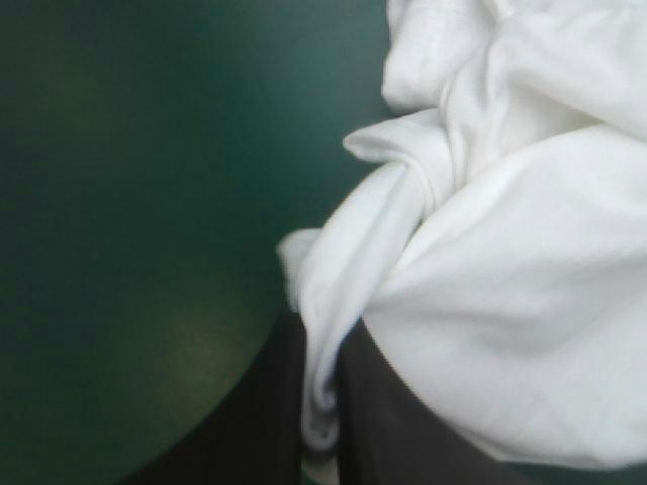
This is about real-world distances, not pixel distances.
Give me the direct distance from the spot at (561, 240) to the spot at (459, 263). 3.3 cm
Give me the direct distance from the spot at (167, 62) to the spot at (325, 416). 19.1 cm
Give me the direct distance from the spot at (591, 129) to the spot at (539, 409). 8.7 cm
